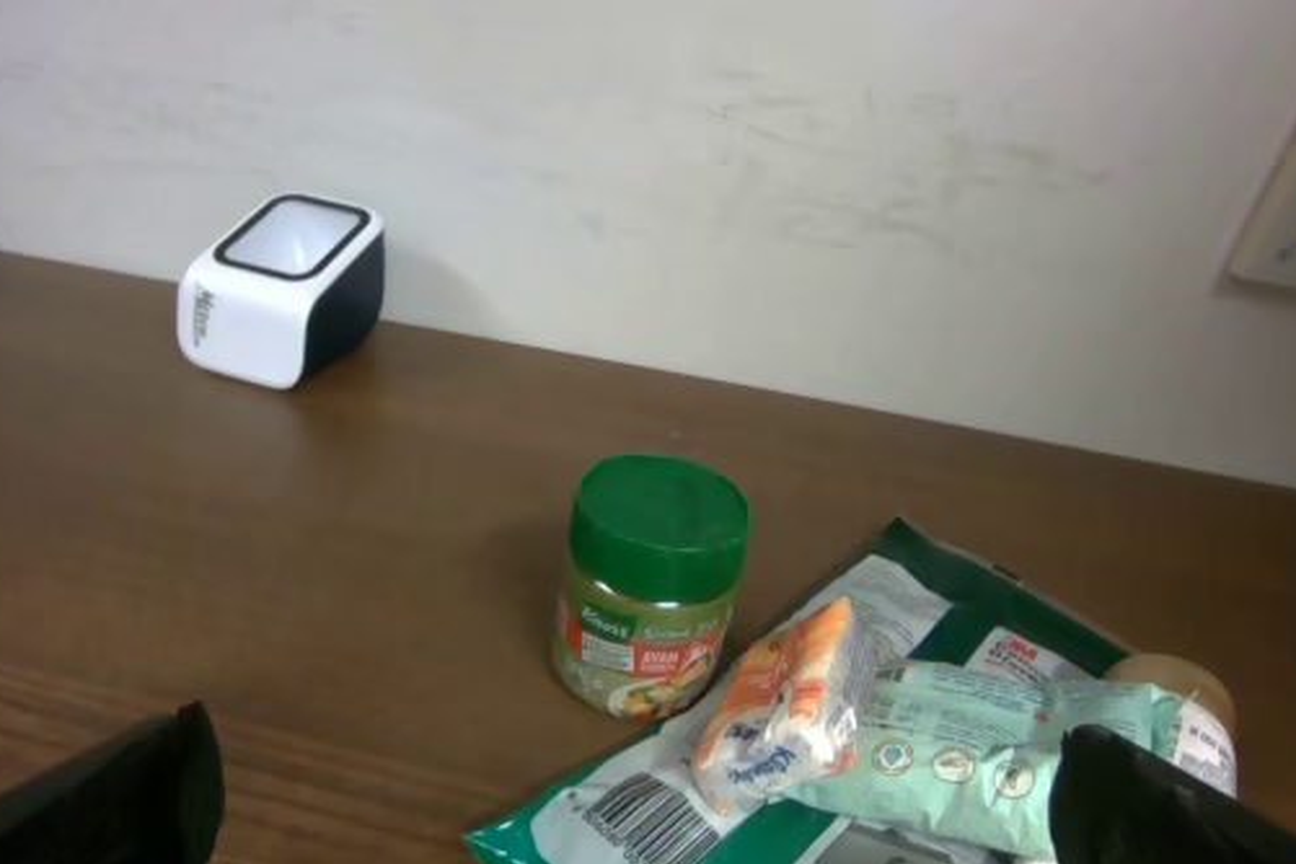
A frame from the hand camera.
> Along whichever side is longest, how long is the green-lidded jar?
9.9 cm.
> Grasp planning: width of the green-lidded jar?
6.1 cm.
